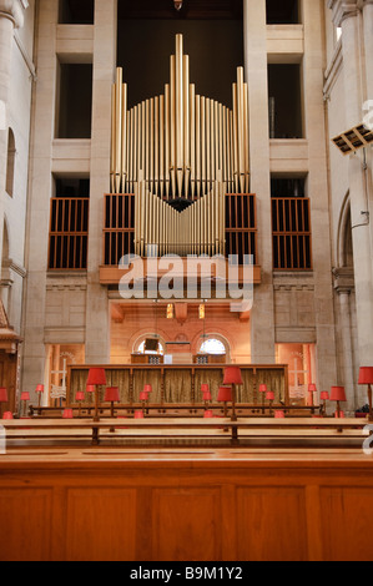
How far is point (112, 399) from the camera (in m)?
6.19
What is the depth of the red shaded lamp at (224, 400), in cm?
598.0
